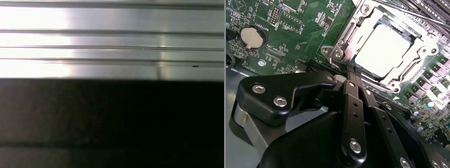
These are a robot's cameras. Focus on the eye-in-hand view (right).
- Compute the depth difference, the spot at [257, 10] minus the spot at [301, 89]. In inches, please.
- 1.7 inches more distance.
- Estimate how far from the lens the spot at [234, 53] is. In inches, please.
- Around 6.0 inches.
- how far apart the cpu at [384, 47] and the socket at [343, 32]
In inches, please.
- 1.6 inches or so.
